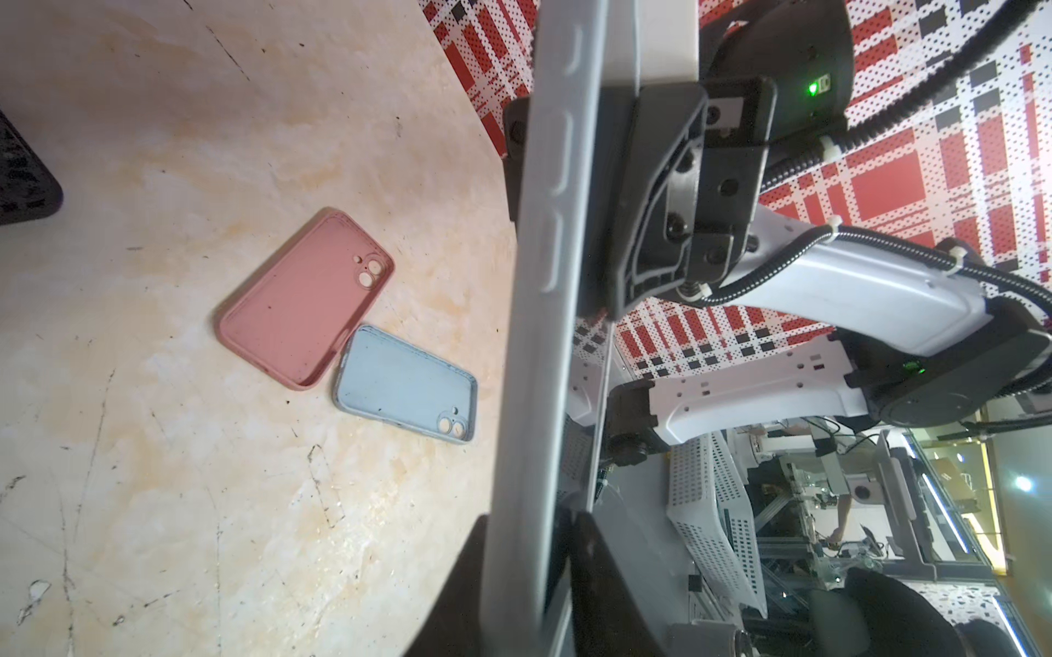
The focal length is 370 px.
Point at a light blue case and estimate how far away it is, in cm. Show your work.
Pixel: (400, 386)
Opposite edges: (399, 426), (421, 349)
Size in pixels = sqrt((421 - 399)**2 + (426 - 349)**2) = 80 px
Physical size ~ 7.4 cm
Depth = focal length * physical size / size in pixels = 370 * 7.4 / 80 = 34.2 cm
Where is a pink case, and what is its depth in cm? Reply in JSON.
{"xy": [286, 324], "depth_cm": 28.4}
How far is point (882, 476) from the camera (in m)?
0.657
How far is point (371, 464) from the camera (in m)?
0.308
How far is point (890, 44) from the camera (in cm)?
45.2
